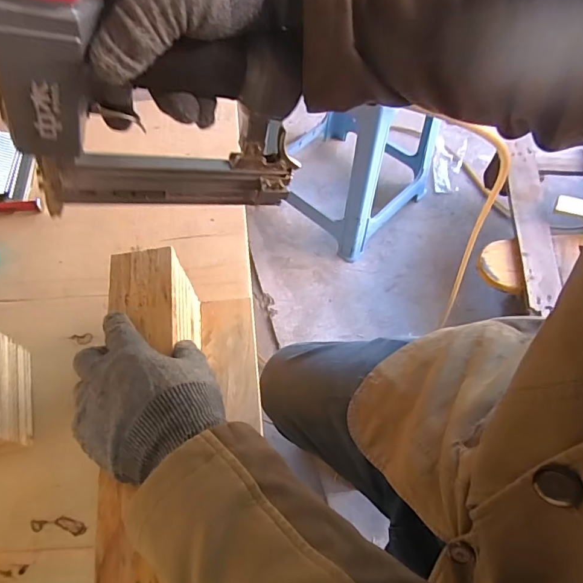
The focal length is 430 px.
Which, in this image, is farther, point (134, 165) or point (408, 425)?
point (408, 425)

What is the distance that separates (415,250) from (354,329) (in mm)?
308

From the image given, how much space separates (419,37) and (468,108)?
0.072 metres

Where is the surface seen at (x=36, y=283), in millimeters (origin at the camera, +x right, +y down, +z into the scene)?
(-321, -5, 536)

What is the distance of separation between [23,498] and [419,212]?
1.256 m

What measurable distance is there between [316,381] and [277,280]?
2.205 feet

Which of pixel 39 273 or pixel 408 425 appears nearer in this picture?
pixel 408 425

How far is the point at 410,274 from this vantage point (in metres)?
1.258

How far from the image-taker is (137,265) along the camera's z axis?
415 millimetres

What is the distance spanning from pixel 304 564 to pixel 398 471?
0.258 meters

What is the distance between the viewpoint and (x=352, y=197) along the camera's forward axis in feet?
3.763

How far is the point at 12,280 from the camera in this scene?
0.539 metres

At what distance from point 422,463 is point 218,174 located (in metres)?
0.328

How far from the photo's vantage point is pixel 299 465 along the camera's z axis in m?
0.997

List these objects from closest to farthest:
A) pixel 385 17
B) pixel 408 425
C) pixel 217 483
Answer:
pixel 217 483
pixel 385 17
pixel 408 425

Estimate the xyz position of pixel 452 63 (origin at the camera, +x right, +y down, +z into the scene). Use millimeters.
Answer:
(106, -147, 323)

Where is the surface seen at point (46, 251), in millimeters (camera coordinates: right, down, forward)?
(-316, -45, 556)

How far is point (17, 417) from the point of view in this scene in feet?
1.352

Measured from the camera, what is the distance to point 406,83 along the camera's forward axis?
34.0 centimetres

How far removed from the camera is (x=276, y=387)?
62.4cm

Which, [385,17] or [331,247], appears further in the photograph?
[331,247]

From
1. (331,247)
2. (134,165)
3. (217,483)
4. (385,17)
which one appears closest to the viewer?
(217,483)

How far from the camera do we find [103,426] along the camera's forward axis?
0.289 metres
